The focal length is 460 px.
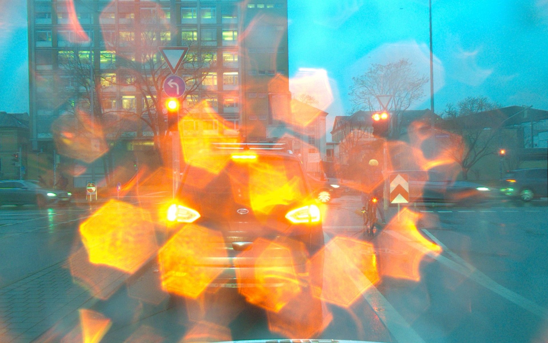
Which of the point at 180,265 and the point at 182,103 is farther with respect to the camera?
the point at 182,103

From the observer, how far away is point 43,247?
2701 centimetres

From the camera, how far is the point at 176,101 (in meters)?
12.6

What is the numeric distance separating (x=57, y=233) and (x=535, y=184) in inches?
1009

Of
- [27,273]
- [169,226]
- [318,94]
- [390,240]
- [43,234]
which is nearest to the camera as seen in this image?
[169,226]

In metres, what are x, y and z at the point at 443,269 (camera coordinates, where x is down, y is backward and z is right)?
(2.49, -11.90, 4.26)

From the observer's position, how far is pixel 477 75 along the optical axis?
11.8 metres

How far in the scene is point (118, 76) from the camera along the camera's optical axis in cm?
1212

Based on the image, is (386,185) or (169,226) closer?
(169,226)

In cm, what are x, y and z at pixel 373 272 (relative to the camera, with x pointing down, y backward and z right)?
(263, -1230, 254)

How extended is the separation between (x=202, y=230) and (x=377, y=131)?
881 cm

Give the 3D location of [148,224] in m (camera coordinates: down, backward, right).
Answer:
(1.42, -12.41, -3.50)

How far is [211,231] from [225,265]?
35 cm

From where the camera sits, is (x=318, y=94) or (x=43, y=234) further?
(x=43, y=234)

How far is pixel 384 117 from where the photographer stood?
12494mm

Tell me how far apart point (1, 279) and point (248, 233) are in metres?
4.10

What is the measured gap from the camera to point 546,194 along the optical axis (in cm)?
2045

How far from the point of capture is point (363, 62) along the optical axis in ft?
50.6

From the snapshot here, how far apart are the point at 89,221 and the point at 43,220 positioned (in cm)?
250

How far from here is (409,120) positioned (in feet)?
50.4

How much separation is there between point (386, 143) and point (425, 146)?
1.03m

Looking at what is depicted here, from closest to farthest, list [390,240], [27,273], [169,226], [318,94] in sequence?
[169,226]
[27,273]
[390,240]
[318,94]

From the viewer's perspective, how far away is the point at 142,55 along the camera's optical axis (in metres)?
12.3
